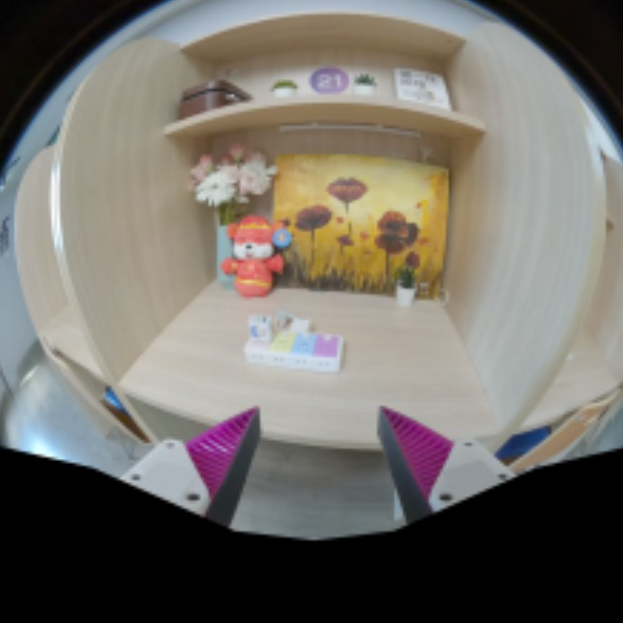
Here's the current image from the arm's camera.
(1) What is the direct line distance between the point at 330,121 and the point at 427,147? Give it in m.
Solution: 0.291
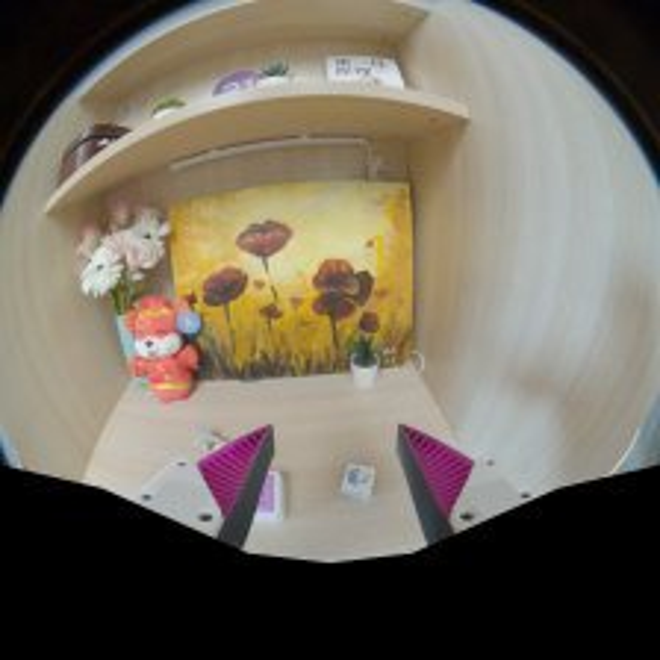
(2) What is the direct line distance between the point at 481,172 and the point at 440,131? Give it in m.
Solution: 0.136
